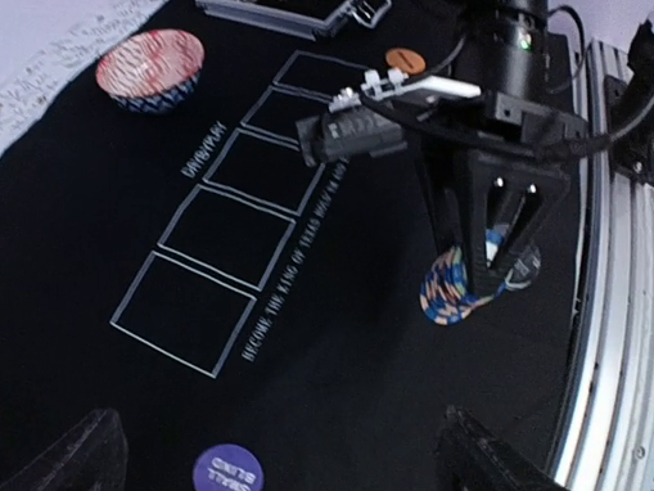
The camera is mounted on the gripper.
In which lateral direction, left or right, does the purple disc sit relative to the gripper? left
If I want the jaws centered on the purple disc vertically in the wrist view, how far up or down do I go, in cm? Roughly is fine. 18 cm down
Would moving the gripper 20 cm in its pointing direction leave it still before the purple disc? no
